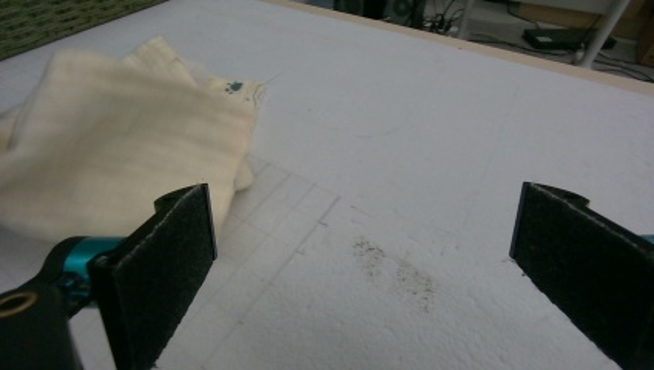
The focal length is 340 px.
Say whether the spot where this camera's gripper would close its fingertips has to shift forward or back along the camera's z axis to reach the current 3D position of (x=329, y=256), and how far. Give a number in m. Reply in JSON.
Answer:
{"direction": "forward", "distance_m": 0.074}

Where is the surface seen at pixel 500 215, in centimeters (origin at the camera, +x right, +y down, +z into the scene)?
(10.8, 1.9, 20.7)

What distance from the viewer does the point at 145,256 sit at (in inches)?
2.53

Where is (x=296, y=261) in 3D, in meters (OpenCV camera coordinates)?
(-0.016, 0.042, 0.185)

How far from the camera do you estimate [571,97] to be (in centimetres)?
30.2

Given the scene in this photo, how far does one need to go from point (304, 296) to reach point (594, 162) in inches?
9.03

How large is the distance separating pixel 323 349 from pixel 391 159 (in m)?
0.138

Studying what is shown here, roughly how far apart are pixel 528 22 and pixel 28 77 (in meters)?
2.496

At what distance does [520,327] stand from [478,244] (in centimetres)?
4.8

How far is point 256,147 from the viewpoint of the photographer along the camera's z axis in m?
0.252

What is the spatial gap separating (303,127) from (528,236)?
20.3cm

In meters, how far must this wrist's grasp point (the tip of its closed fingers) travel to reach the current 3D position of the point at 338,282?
0.078

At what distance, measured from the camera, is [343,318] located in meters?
0.163

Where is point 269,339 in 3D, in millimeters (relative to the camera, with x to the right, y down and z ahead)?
(-27, 72, 156)

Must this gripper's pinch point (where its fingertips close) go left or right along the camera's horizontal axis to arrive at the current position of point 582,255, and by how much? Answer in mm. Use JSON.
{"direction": "right", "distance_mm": 46}

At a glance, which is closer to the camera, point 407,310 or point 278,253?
point 407,310

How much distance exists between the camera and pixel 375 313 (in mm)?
165

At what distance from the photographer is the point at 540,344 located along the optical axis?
0.155m

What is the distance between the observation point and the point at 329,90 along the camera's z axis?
30.9 cm

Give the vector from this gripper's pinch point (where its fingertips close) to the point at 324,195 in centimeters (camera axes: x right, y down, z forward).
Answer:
(-1.0, 0.0, 10.7)

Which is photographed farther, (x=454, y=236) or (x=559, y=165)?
(x=559, y=165)

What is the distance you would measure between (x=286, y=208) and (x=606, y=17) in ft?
6.038

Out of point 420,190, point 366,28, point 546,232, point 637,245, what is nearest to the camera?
point 637,245

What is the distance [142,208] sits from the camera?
18.3cm

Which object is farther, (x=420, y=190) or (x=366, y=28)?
(x=366, y=28)

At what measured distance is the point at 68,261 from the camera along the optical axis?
0.067 metres

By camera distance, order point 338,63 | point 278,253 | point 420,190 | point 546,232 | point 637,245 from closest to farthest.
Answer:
point 637,245, point 546,232, point 278,253, point 420,190, point 338,63
